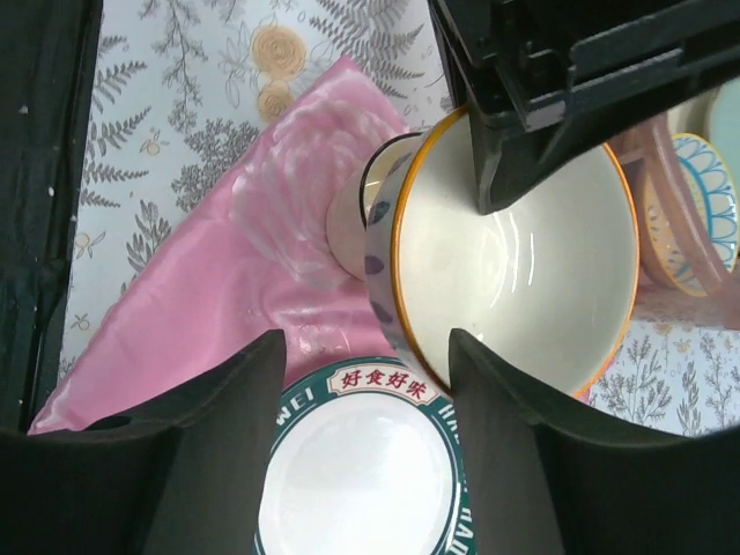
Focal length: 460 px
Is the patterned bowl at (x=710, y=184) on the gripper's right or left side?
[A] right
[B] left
A
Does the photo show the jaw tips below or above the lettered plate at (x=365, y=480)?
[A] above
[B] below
A
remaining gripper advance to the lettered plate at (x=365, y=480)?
1.9 cm
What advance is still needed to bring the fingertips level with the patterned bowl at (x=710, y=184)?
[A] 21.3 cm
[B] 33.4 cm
A
